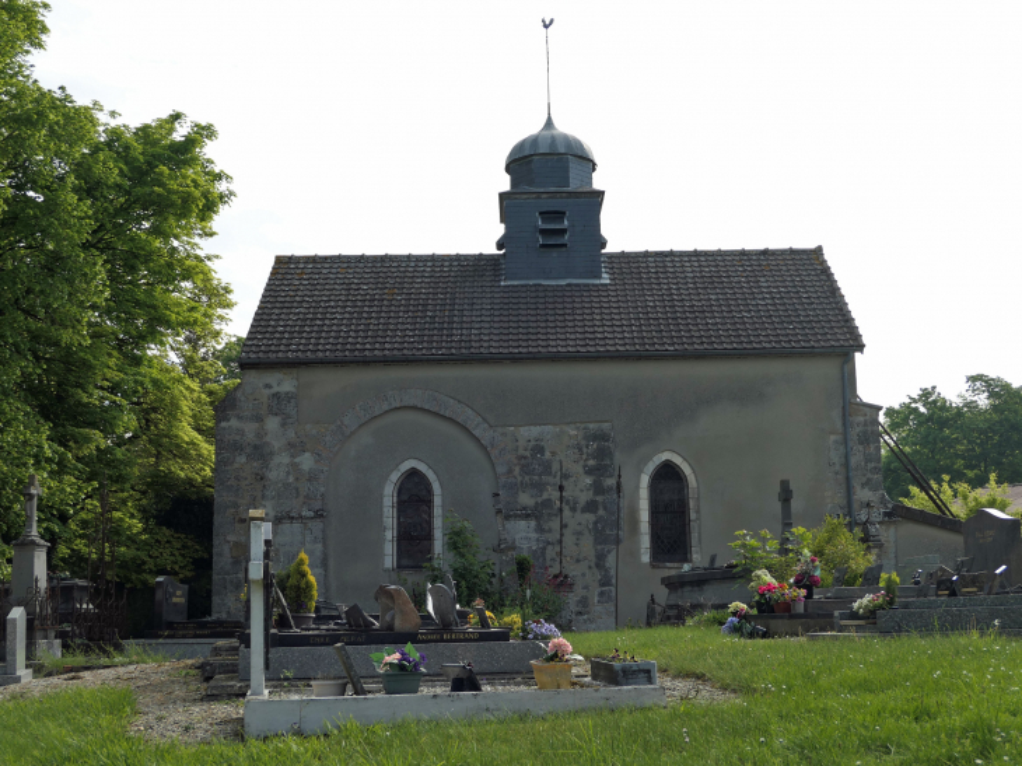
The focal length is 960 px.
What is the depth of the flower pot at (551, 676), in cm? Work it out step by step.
Opposite edges: (533, 674), (571, 674)
Actual span ≈ 33.4 cm
Span in pixels = 571 - 533 = 38 px
Distance from the camera = focal length × actual span / span in pixels = 960 × 33.4 / 38 = 843.8 cm
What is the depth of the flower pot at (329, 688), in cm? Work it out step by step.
Opposite edges: (312, 688), (346, 687)
Actual span ≈ 29.5 cm
Span in pixels = √((346 - 312)² + (688 - 687)²) = 34 px
Distance from the camera = focal length × actual span / span in pixels = 960 × 29.5 / 34 = 832.9 cm
